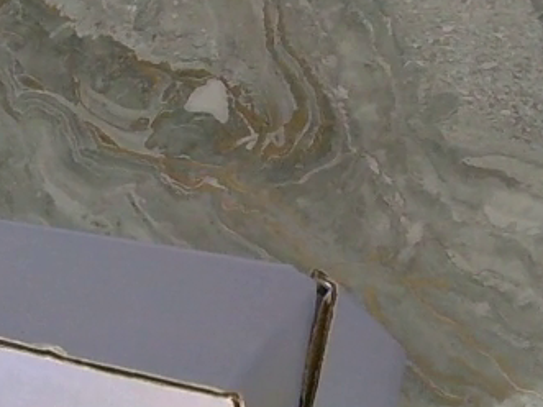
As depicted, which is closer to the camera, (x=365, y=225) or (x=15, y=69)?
(x=365, y=225)

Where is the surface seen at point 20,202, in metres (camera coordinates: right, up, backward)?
(-0.115, 0.000, -0.292)

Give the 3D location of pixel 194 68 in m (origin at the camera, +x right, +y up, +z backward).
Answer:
(-0.034, 0.060, -0.285)

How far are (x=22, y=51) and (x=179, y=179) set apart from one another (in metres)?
0.11

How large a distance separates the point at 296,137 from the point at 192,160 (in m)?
0.05

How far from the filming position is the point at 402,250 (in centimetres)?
24.0

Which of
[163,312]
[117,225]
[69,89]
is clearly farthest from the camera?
[69,89]

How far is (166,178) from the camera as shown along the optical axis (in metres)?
0.28

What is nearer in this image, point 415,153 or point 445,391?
point 445,391

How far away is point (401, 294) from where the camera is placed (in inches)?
9.31

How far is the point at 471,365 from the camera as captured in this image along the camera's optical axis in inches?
8.80

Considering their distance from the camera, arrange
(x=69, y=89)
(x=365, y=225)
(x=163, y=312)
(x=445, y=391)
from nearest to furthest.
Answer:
(x=163, y=312) → (x=445, y=391) → (x=365, y=225) → (x=69, y=89)

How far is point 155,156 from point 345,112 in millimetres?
84

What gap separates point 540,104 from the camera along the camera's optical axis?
0.789ft

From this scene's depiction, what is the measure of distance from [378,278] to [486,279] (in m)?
0.04

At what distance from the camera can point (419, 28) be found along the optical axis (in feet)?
0.86

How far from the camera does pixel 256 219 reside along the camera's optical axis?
10.20 inches

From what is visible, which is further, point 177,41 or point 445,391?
point 177,41

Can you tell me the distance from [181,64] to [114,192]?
0.06 m

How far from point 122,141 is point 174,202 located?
40 millimetres

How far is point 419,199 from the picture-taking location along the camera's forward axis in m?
0.24

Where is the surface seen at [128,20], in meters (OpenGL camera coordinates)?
(-0.067, 0.085, -0.302)

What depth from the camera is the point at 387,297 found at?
23.7 centimetres
